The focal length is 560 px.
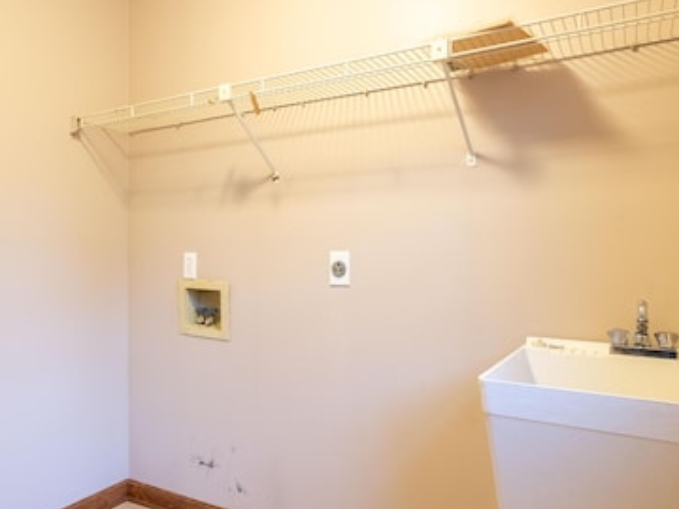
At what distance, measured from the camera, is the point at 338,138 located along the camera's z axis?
78.4 inches

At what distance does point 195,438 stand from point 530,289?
1.48m

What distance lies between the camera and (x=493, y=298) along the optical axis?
5.78ft

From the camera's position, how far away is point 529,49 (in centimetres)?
160

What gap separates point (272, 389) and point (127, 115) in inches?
48.9

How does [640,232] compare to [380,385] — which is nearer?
[640,232]

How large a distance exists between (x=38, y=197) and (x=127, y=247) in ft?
1.61

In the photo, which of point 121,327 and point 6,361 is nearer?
point 6,361

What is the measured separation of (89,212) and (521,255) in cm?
171

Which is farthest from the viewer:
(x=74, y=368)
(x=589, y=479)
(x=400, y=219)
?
(x=74, y=368)

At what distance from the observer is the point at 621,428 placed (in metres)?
1.16

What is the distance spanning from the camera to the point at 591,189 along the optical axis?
165cm

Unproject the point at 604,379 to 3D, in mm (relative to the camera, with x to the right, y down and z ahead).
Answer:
(678, 326, 1542)

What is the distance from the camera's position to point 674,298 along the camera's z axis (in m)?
1.57

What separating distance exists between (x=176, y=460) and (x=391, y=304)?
1237mm

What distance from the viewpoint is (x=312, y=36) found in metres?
2.04

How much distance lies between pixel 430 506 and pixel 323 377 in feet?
1.78

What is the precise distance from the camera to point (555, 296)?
1691 mm

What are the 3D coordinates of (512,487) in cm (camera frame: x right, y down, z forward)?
(37, 51, 128)

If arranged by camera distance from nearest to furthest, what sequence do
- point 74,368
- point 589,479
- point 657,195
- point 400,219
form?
1. point 589,479
2. point 657,195
3. point 400,219
4. point 74,368

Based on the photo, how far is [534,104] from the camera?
1.71 meters

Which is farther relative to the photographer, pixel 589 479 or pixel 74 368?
pixel 74 368

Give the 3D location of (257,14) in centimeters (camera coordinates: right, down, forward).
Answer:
(-33, -94, 216)
